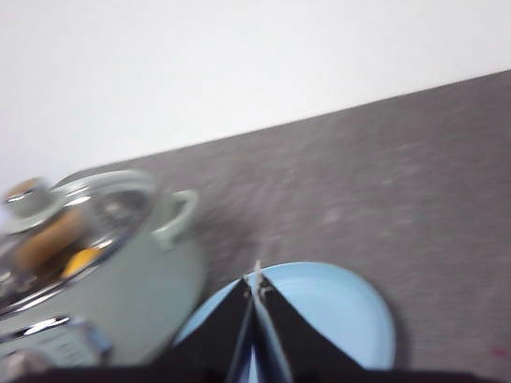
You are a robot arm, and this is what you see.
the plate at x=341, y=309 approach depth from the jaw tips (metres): 0.208
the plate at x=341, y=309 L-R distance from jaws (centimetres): 7.9 to the right
